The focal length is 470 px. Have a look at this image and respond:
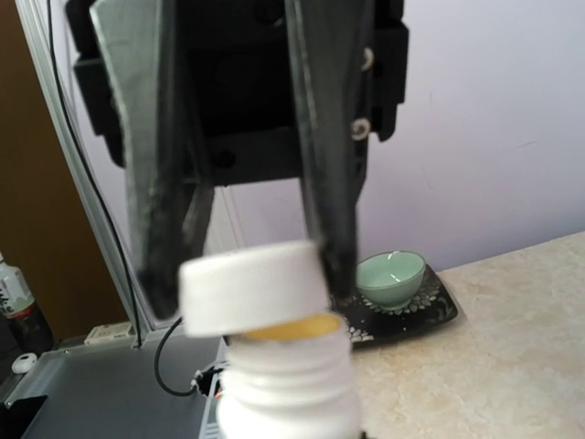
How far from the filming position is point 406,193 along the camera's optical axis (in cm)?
81.5

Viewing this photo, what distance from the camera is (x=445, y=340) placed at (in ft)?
2.037

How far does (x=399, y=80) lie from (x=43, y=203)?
3.077 ft

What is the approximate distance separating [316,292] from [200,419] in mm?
599

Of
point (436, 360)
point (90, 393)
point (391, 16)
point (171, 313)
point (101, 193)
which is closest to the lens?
point (171, 313)

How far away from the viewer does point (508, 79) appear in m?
0.751

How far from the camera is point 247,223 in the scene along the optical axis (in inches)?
32.83

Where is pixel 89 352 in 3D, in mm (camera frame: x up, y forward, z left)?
(-259, 850, 388)

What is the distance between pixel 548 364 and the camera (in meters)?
0.512

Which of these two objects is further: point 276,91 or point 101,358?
point 101,358

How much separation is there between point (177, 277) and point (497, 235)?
2.852 feet

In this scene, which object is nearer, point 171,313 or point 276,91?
point 171,313

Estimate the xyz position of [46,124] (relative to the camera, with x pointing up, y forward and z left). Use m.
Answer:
(0.186, 0.845, 0.476)

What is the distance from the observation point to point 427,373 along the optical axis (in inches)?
22.36

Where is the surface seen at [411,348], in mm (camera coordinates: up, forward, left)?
(-180, 627, -172)

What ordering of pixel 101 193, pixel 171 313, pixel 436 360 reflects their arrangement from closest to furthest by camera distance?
pixel 171 313, pixel 436 360, pixel 101 193

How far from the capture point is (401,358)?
612 mm

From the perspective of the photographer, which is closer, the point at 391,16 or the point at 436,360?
the point at 391,16

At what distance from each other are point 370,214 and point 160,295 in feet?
2.540

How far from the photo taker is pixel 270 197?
2.687 feet

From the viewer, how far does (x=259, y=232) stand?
837 mm

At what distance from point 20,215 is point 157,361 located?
480 millimetres

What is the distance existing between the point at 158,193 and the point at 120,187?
30.42 inches
